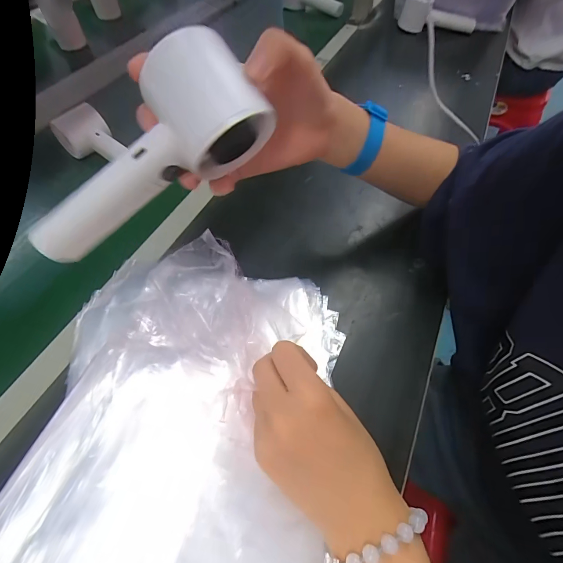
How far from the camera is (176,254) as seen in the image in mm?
277

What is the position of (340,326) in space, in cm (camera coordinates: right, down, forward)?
(6.1, 4.6, 33.3)

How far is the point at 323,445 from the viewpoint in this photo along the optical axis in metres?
0.177

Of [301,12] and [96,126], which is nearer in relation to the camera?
[96,126]

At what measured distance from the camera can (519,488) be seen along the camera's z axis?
264 mm

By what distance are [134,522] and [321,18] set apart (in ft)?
2.978

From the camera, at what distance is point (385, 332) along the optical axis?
33.2 cm

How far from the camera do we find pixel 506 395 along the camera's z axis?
10.76 inches

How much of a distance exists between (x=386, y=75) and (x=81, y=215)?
577 millimetres

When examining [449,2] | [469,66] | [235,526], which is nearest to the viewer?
[235,526]

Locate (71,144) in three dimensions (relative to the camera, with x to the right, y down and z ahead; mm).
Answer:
(-281, -184, 433)

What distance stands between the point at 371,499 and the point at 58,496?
21.5 centimetres

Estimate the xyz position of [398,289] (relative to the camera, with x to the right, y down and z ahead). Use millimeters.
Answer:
(129, 8, 354)

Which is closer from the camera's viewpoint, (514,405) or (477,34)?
(514,405)

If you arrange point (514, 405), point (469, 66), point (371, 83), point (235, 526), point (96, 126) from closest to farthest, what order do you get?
1. point (235, 526)
2. point (514, 405)
3. point (96, 126)
4. point (371, 83)
5. point (469, 66)

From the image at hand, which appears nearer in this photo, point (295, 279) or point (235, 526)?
point (235, 526)

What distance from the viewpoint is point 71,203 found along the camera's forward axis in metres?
0.191

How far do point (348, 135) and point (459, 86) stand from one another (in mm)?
505

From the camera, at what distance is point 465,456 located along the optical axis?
0.391m

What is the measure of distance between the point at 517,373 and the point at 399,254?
0.573 ft

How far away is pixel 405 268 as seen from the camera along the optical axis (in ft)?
1.226

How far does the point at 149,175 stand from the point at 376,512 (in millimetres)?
227

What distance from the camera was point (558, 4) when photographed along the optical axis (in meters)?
0.839
